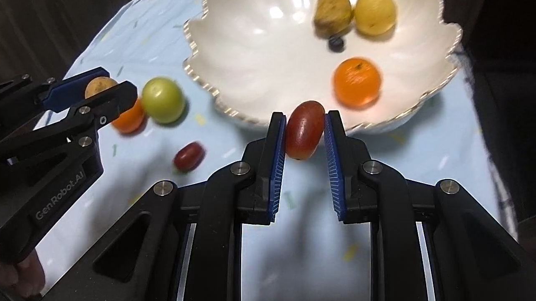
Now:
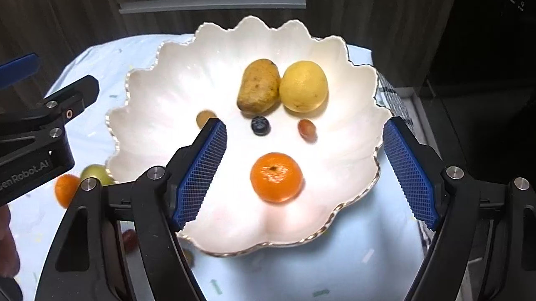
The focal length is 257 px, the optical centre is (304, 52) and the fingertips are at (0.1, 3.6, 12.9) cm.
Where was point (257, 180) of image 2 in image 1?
[340, 81]
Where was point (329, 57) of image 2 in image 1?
out of view
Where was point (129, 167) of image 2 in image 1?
[210, 70]
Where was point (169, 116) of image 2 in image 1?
[246, 35]
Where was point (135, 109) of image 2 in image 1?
[213, 25]
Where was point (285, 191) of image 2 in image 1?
[367, 91]
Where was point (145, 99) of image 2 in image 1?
[222, 17]
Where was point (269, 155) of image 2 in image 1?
[351, 60]
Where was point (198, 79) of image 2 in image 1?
[272, 4]
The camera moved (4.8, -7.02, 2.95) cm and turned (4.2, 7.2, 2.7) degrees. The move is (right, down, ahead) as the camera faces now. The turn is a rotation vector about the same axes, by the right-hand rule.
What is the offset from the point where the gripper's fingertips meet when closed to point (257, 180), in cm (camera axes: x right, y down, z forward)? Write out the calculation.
Same point in image 1: (340, 81)
Lens distortion: too large to triangulate
Estimated depth ≈ 20.0 cm
Right of the camera ≈ -4.0 cm
Down from the camera ≈ 11.1 cm
From the fingertips = (right, down, depth) - fingertips = (-4.0, 11.1, 20.0) - (0.1, 3.6, 12.9) = (-4.1, 7.5, 7.1) cm
Between the fingers? no
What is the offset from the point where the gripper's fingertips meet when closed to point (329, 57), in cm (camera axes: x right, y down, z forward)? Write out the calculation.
Same point in image 1: out of view, so can't triangulate
Estimated depth ≈ 30.4 cm
Right of the camera = (x - centre x) * depth / focal length = (329 - 304) * 30.4 / 257 = 3.0 cm
Down from the camera = (y - centre y) * depth / focal length = (57 - 52) * 30.4 / 257 = 0.6 cm
From the fingertips = (right, down, depth) - fingertips = (3.0, 0.6, 30.4) - (0.1, 3.6, 12.9) = (2.9, -3.0, 17.5) cm
Between the fingers? no
